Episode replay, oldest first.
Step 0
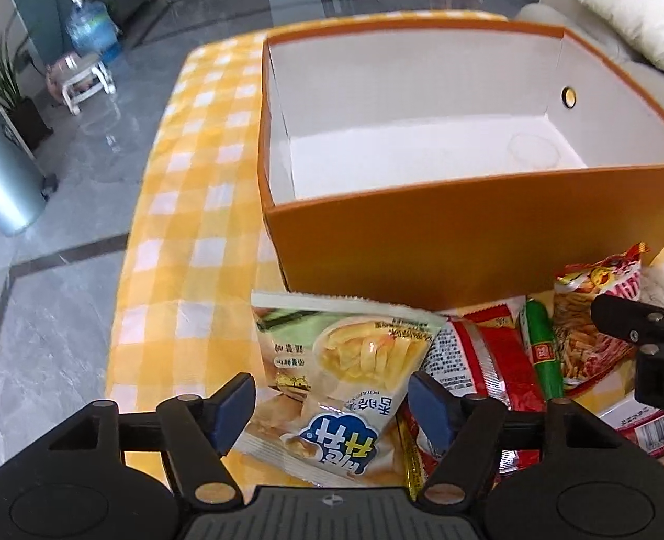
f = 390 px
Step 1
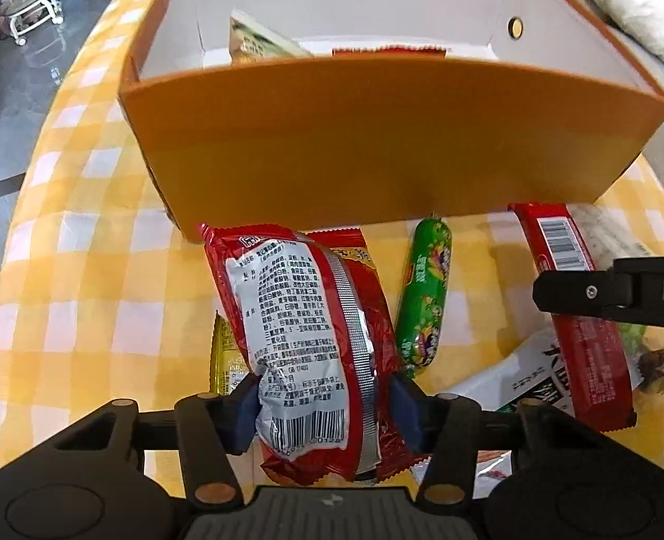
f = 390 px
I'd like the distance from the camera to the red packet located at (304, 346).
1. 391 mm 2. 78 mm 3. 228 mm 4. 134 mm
4
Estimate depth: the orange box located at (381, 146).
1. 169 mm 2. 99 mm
1
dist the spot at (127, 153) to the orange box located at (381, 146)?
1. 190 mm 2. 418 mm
1
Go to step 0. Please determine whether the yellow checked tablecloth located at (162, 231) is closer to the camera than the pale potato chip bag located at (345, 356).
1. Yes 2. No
2
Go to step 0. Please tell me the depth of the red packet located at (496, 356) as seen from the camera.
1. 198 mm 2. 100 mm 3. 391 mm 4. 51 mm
1
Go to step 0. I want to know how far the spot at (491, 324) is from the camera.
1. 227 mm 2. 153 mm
1
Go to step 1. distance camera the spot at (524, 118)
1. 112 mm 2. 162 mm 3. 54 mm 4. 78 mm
2
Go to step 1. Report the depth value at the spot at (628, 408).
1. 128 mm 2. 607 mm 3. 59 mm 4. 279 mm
1
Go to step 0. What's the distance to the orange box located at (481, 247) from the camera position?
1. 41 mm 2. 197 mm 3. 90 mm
2
